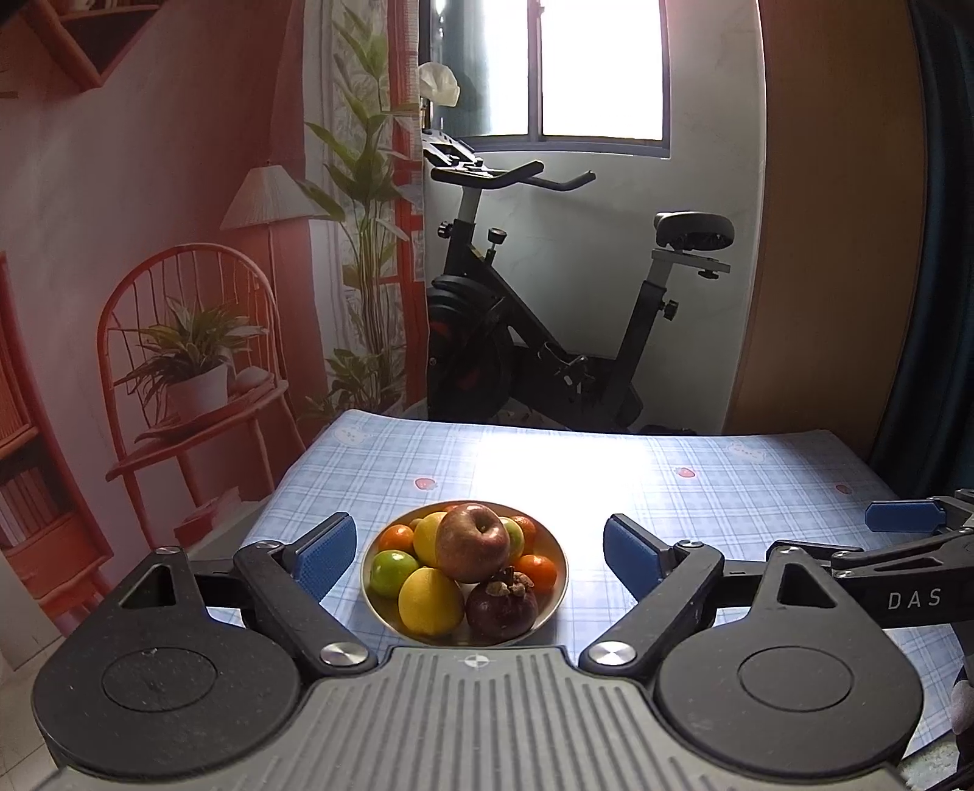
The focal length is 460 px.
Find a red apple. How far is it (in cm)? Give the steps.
Pixel: (472, 536)
Edge pixels: (472, 502), (472, 582)
Apparent span = 582 − 502 = 80 px
Physical span ≈ 6.5 cm
Distance from the camera = focal length × physical span ÷ apparent span = 460 × 6.5 ÷ 80 = 37.4 cm
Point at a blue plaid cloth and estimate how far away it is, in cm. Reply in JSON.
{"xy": [732, 493], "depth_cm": 52.8}
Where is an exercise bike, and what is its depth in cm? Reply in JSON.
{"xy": [478, 366], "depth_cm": 140.8}
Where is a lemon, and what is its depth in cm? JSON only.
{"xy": [431, 600], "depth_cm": 33.9}
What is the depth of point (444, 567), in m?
0.35
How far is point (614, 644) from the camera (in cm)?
6.3
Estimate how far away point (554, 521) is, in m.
0.50
